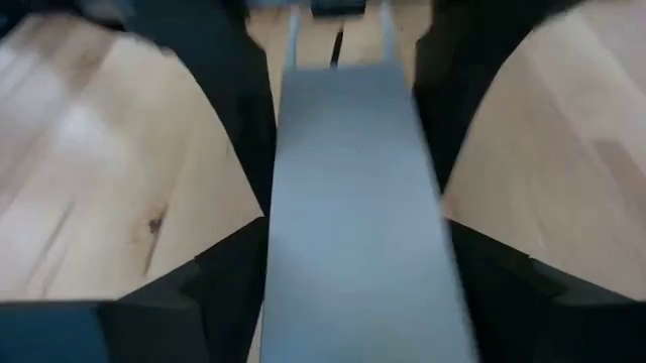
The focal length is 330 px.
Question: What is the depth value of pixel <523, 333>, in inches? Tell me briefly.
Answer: From the viewpoint of this photo, pixel <523, 333> is 2.6 in away.

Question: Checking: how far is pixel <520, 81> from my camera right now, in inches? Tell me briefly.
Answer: From where the picture was taken, pixel <520, 81> is about 7.6 in away.

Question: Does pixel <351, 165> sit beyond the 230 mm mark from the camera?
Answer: no

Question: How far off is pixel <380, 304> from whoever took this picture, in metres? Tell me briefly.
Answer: The estimated depth of pixel <380, 304> from the camera is 0.077 m.

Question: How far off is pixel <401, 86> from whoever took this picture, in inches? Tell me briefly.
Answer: In this image, the depth of pixel <401, 86> is roughly 4.5 in.

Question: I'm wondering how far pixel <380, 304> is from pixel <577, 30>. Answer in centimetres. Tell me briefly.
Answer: Taking depth into account, pixel <577, 30> and pixel <380, 304> are 24.6 cm apart.

